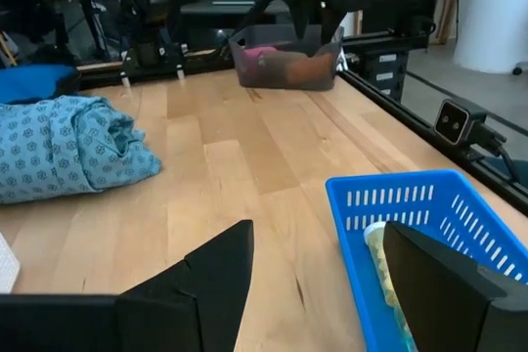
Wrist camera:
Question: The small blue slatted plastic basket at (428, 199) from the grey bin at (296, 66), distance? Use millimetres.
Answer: 375 mm

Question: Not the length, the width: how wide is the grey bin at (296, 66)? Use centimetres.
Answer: 12.9 cm

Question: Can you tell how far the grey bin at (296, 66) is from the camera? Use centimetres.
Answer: 57.3 cm

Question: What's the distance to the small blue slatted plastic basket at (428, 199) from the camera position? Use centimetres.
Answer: 29.3 cm

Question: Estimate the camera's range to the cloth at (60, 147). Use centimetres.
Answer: 33.2 cm

